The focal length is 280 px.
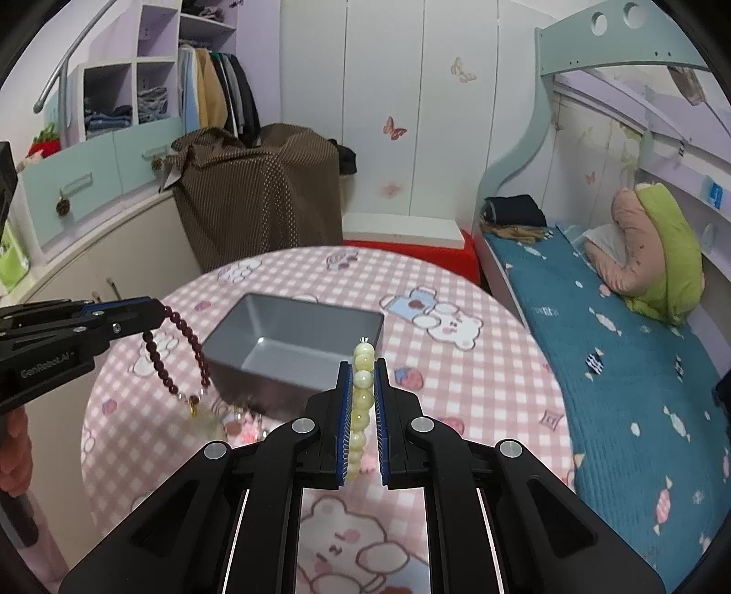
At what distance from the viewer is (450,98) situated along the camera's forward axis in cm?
112.4

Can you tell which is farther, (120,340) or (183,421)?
(120,340)

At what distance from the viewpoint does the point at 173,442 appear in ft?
0.657

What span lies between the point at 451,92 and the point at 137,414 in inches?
65.37

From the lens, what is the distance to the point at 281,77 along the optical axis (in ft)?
3.731

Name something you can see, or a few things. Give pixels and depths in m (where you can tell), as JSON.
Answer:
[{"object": "grey tin box", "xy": [297, 347], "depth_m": 0.306}, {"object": "dark red bead bracelet", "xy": [175, 352]}]

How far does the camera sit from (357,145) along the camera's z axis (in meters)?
1.364

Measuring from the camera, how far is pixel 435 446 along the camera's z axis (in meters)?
0.064

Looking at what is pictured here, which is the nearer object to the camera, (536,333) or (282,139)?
(536,333)

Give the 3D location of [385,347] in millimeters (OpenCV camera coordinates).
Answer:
(27, 48, 310)

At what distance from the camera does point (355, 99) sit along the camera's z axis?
3.952 feet

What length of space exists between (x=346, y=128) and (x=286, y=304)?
140.7 cm

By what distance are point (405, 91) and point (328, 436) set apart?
1578mm

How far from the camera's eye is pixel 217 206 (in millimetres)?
869

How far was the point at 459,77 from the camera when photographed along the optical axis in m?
1.042

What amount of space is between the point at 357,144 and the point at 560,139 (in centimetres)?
118.2

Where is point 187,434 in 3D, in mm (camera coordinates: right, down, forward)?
(-164, 123, 210)

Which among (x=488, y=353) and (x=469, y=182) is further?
(x=469, y=182)
